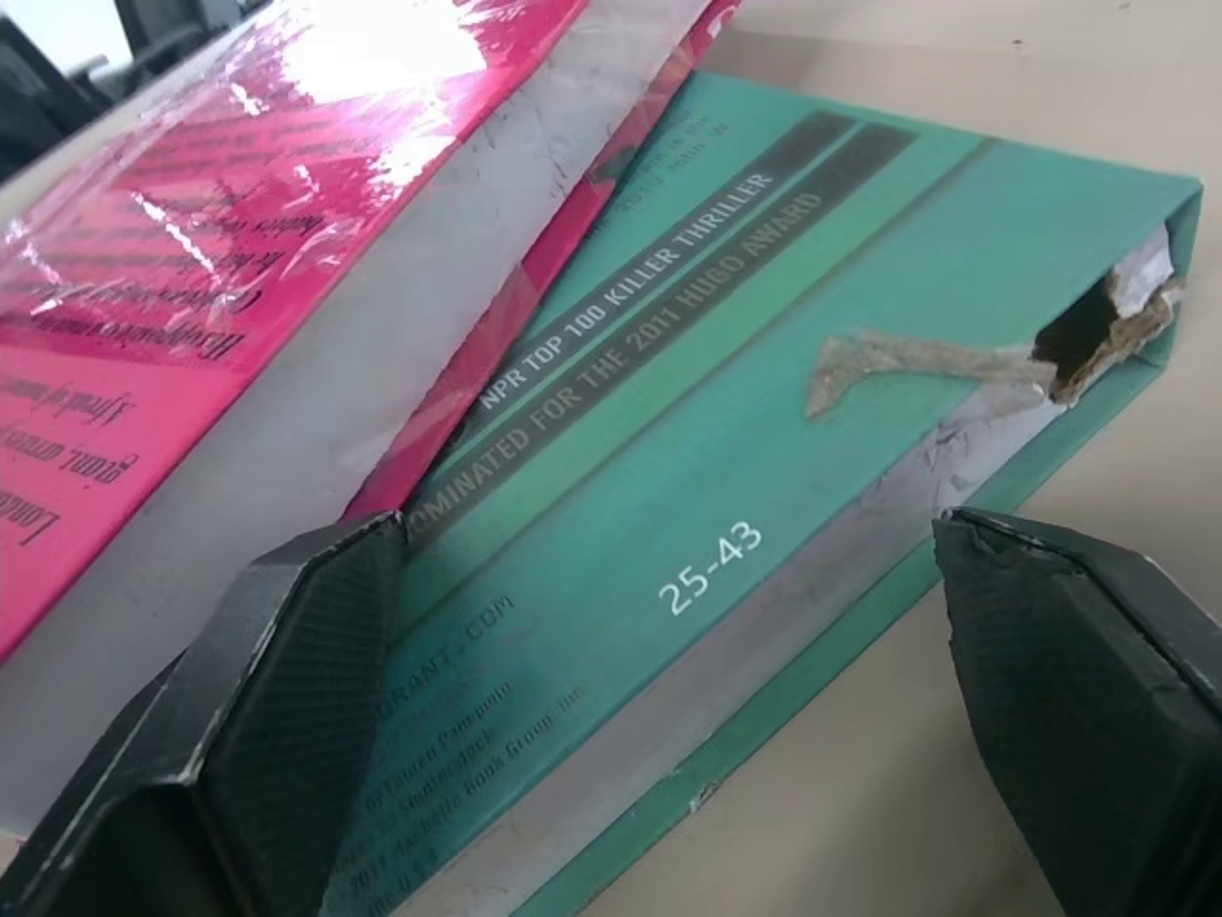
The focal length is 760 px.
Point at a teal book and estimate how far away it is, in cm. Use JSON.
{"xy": [659, 553], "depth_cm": 9.2}
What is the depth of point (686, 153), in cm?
14.5
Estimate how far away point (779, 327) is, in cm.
10.8
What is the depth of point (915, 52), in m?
0.173
